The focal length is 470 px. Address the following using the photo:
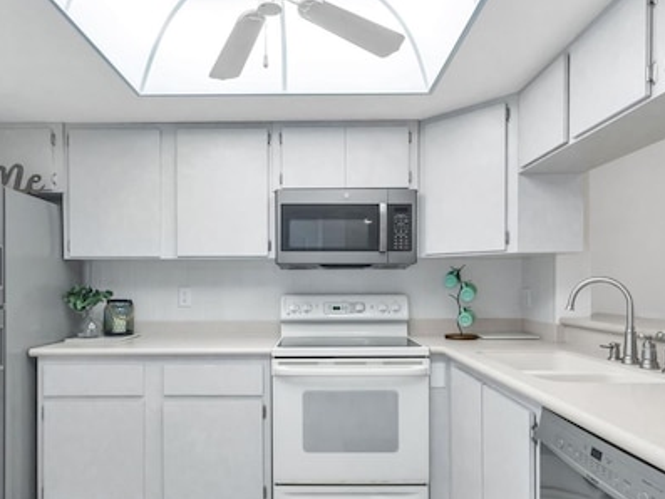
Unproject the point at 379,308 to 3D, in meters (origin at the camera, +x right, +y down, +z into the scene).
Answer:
(0.27, 0.36, 2.79)

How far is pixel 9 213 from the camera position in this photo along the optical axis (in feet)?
6.99

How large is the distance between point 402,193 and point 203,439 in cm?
165

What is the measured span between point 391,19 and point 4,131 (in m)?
2.18

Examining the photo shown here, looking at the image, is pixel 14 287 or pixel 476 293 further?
pixel 476 293

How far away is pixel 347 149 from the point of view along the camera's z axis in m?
2.69

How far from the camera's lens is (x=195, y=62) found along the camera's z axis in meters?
2.26

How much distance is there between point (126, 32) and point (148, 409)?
1724 millimetres

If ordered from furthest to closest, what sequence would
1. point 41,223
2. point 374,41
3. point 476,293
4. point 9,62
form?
1. point 476,293
2. point 41,223
3. point 9,62
4. point 374,41

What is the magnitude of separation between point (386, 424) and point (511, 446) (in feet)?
2.61

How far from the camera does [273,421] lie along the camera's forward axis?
222 cm

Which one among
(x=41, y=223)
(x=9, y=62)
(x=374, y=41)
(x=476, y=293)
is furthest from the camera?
(x=476, y=293)

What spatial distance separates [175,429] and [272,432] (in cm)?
48

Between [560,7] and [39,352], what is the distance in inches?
103

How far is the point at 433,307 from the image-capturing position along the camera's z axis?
2896 millimetres

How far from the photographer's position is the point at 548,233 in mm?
2360

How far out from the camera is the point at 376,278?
290 cm

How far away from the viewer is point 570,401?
47.5 inches

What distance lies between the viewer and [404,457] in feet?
7.24

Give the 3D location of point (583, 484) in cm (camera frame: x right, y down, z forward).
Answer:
(60, 56, 110)

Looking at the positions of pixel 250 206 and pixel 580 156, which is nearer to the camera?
pixel 580 156

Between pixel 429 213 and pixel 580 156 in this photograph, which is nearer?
pixel 580 156

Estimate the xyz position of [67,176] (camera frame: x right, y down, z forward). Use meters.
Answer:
(-1.50, -0.40, 2.62)
